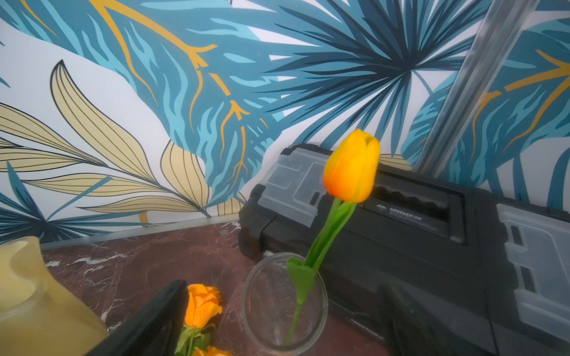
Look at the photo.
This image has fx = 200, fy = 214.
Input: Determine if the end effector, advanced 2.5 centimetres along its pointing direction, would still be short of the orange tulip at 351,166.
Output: yes
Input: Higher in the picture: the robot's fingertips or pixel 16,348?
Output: the robot's fingertips
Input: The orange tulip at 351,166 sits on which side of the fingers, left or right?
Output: right
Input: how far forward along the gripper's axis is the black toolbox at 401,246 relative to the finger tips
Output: 0.10 metres
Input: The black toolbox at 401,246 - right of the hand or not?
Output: yes
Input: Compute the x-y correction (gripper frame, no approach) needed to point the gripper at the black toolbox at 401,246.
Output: 0.13 metres to the right / 0.08 metres down
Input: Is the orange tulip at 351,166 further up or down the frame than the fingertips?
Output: up
